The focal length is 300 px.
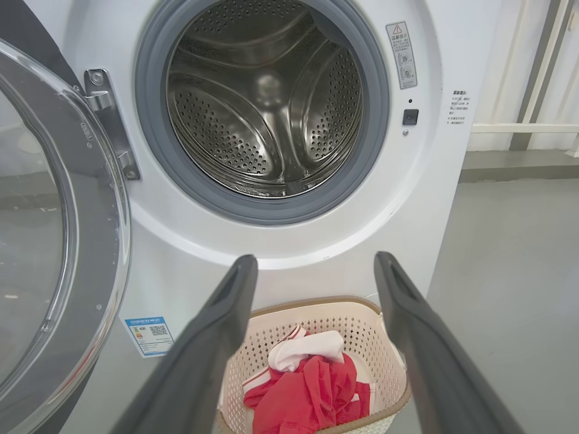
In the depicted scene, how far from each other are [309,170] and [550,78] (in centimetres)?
147.3

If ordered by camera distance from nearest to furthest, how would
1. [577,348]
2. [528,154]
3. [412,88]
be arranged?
1. [412,88]
2. [577,348]
3. [528,154]

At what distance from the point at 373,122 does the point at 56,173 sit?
0.369 m

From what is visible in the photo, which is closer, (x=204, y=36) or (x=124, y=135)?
(x=124, y=135)

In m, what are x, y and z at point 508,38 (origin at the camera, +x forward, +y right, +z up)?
(1.188, 0.961, 0.795)

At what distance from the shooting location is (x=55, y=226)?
302 mm

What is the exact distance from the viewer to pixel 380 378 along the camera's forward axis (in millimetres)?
497

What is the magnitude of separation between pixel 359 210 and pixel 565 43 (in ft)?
5.368

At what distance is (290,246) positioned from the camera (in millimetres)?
511

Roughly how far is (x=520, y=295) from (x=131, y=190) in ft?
2.950

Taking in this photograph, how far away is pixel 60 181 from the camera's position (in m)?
0.298

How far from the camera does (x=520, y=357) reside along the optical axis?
54.0 centimetres

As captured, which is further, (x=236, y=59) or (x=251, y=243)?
(x=236, y=59)

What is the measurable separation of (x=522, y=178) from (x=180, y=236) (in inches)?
61.76

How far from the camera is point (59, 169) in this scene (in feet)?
0.963

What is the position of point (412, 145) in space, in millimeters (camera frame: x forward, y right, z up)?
(435, 189, 109)

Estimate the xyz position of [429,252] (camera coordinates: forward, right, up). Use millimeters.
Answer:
(516, 261, -66)

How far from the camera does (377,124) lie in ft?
1.365

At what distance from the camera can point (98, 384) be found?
23.18 inches

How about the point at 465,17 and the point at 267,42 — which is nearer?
the point at 465,17

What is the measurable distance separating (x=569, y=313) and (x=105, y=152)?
37.95 inches

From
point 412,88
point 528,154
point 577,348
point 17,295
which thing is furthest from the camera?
point 528,154

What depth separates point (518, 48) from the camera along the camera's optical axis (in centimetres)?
125.1
